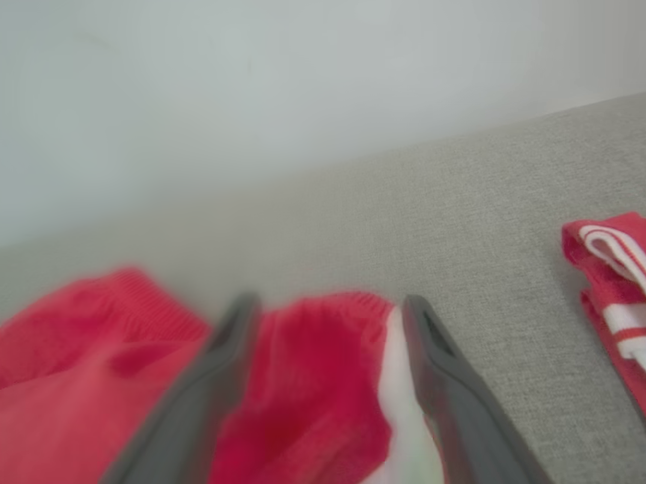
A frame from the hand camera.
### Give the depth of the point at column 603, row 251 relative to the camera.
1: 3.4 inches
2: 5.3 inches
2

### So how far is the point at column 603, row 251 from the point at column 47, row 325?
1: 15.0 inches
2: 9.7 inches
2

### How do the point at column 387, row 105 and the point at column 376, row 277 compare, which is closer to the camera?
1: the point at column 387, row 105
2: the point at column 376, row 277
2

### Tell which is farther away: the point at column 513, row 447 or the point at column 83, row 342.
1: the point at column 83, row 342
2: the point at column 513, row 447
1

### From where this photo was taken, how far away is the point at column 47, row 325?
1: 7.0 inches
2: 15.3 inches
1

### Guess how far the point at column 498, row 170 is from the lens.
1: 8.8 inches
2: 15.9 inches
1

